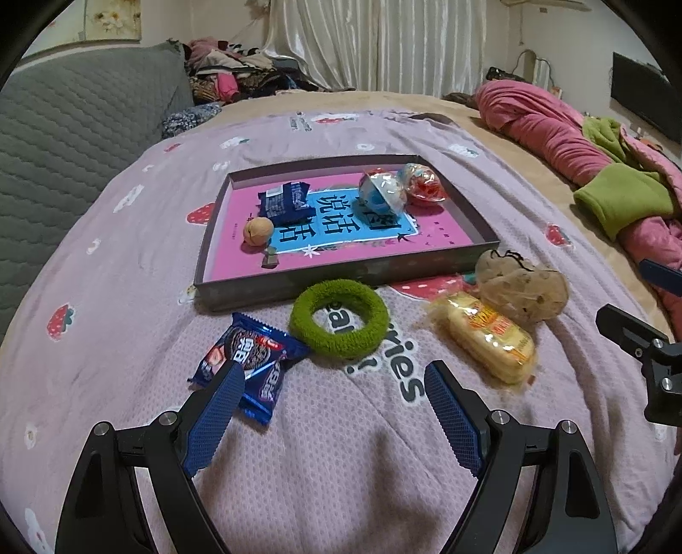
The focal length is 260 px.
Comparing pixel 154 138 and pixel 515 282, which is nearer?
pixel 515 282

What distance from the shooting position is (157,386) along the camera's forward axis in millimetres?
164

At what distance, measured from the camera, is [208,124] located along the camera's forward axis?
83.1 centimetres

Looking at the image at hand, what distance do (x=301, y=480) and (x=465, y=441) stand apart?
0.109 m

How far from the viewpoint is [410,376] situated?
0.575 ft

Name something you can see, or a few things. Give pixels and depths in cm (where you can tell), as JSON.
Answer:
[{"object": "dark blue pack", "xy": [284, 205], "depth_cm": 28.7}, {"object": "blue cookie pack", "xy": [252, 362], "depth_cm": 16.6}, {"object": "small round nut", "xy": [258, 231], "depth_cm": 25.9}, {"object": "tray", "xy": [341, 244], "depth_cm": 27.3}, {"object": "green fuzzy ring", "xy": [339, 320]}, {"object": "bed", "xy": [128, 264], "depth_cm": 25.8}]

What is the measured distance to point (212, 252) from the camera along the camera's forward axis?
0.258 m

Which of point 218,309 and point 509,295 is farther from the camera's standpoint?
point 218,309

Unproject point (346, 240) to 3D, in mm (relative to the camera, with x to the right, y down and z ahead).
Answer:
(11, -55, 277)

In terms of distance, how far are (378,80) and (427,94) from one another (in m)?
0.571

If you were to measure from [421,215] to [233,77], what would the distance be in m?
1.727

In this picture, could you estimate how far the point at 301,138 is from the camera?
19.19 inches

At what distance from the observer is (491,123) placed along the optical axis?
2.182 feet

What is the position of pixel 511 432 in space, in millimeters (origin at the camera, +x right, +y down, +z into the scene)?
(55, 44, 60)

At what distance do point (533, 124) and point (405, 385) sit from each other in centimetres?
88.5

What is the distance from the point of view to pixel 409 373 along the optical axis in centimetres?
17.6

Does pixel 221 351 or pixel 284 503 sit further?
pixel 221 351

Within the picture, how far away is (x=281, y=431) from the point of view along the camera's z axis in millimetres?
152
